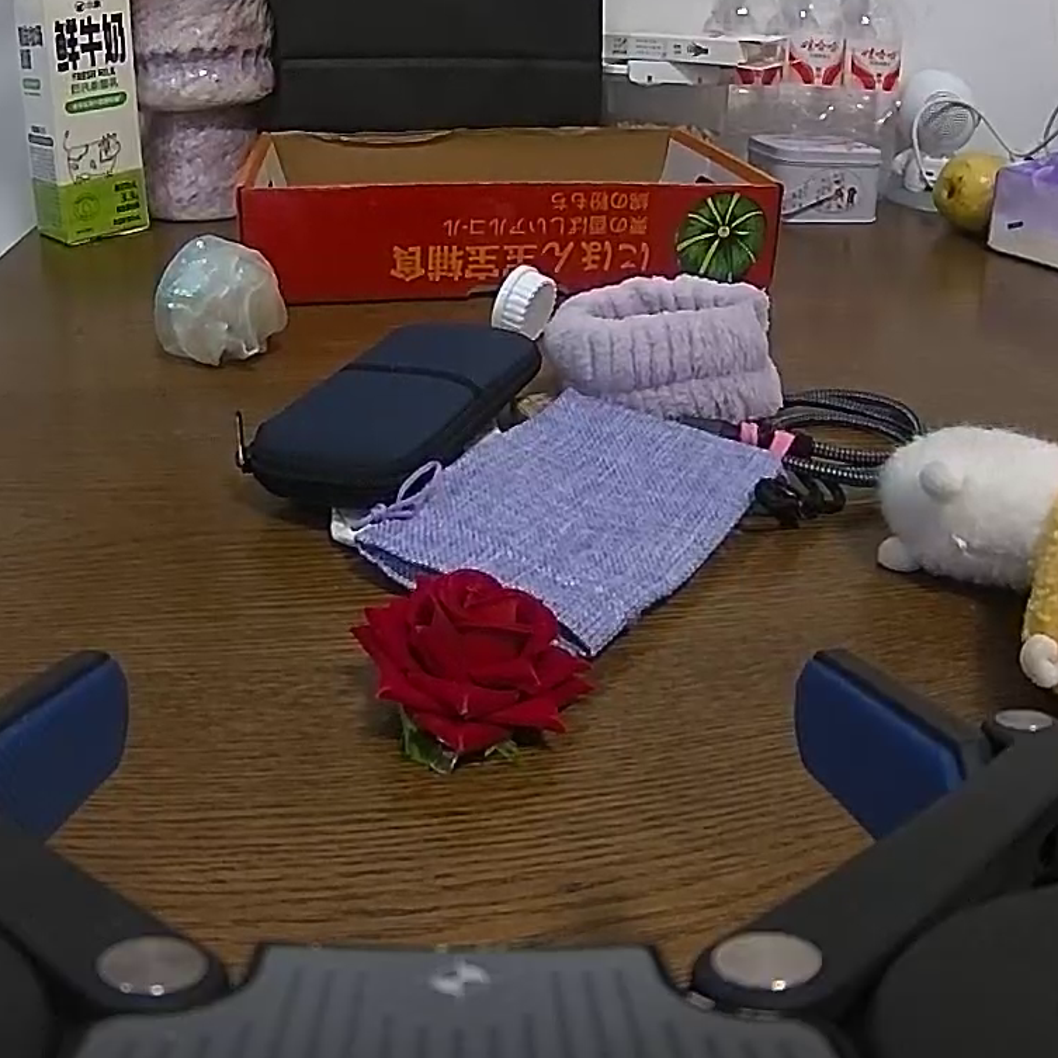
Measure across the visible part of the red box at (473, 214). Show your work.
Physical span ~ 32.1 cm
Edge pixels: (239, 218), (777, 209)
Span in pixels = sqrt((777 - 239)**2 + (218 - 209)**2) = 538 px
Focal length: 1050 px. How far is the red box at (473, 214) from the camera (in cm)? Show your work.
Depth = focal length * physical span / span in pixels = 1050 * 32.1 / 538 = 62.6 cm
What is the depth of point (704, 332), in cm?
40.9
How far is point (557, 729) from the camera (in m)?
0.26
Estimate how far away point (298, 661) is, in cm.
30.3
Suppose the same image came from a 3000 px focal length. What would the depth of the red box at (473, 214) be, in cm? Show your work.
Depth = focal length * physical span / span in pixels = 3000 * 32.1 / 538 = 179.0 cm
